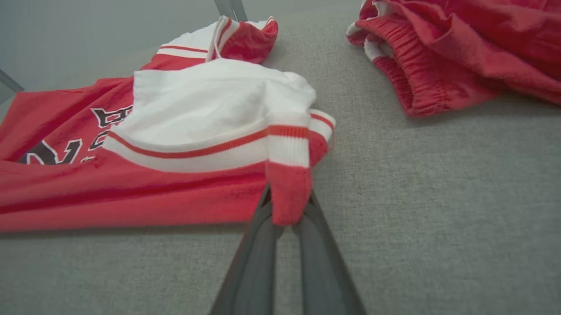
> Can you see whether the surface at (100, 49) or the surface at (107, 251) is farther from the camera?
A) the surface at (100, 49)
B) the surface at (107, 251)
A
> In three-dimensional space, how far apart are the surface at (296, 267) and the surface at (490, 253)?
A) 14.0 centimetres
B) 9.0 centimetres
B
> Find the distance between the surface at (53, 42) and the surface at (456, 221).
A) 35.6 centimetres
B) 63.2 centimetres
C) 112.4 centimetres
C
> closer to camera: the surface at (398, 154) or the surface at (490, 253)?
A) the surface at (398, 154)
B) the surface at (490, 253)
B
> what is distance of the surface at (296, 267) to the camera
A) 11.0 centimetres
B) 5.6 centimetres
C) 41.5 centimetres
D) 21.4 centimetres
A
> Tell me the distance from the viewpoint to the surface at (456, 221).
A) 2.3 centimetres
B) 10.7 centimetres
C) 4.9 centimetres
D) 23.1 centimetres
B
> Compute the depth of the surface at (53, 42) in camera coordinates.
A) 104.9 centimetres
B) 68.7 centimetres
C) 45.0 centimetres
D) 160.2 centimetres
B
> Can you estimate how far the surface at (107, 251) is from the surface at (398, 154)?
A) 19.6 centimetres
B) 30.2 centimetres
A
